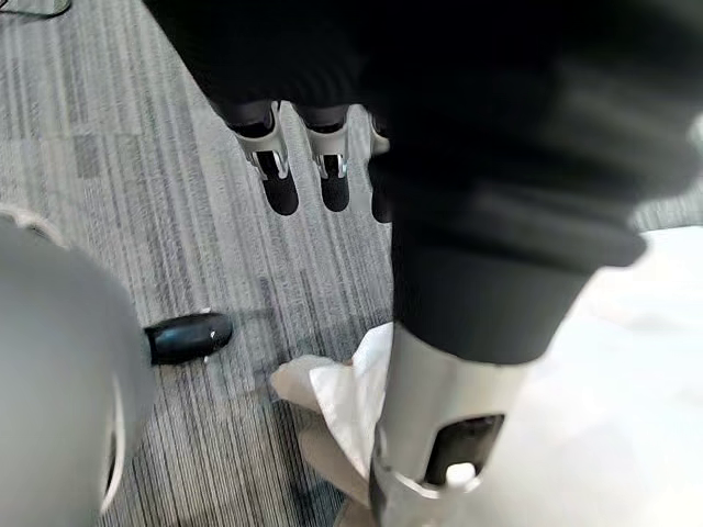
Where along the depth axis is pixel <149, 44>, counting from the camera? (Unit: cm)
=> 57.7
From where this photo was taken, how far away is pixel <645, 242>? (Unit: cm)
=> 6.1
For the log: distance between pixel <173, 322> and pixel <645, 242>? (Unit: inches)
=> 22.5
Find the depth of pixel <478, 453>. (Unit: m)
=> 0.081
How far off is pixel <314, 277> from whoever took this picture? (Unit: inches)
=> 24.6
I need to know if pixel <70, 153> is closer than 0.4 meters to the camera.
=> No
